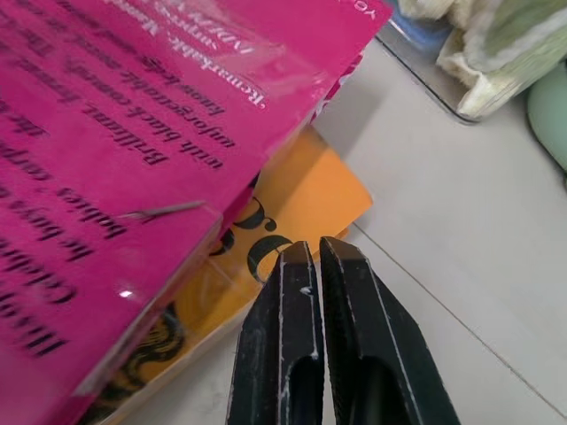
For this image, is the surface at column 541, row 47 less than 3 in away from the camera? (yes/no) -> No
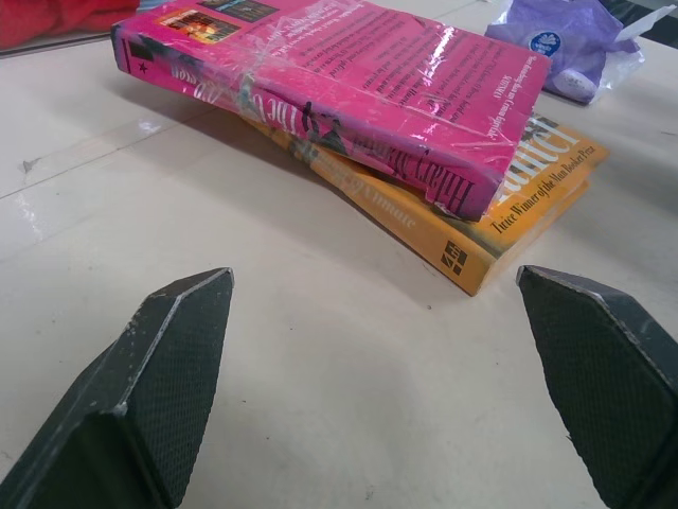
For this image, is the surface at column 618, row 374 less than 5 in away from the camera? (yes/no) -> Yes
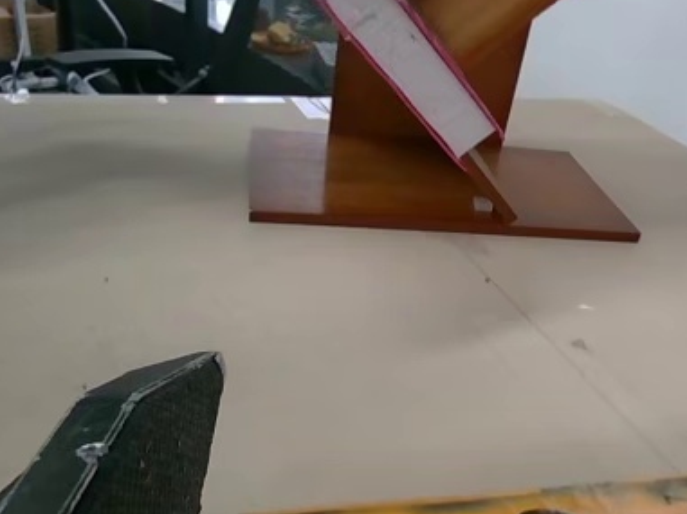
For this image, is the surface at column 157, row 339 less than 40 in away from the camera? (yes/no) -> Yes
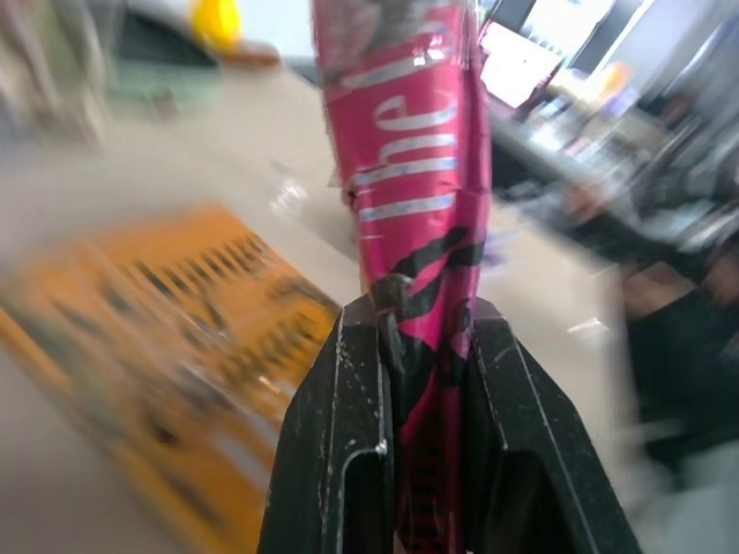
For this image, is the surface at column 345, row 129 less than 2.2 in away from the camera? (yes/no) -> No
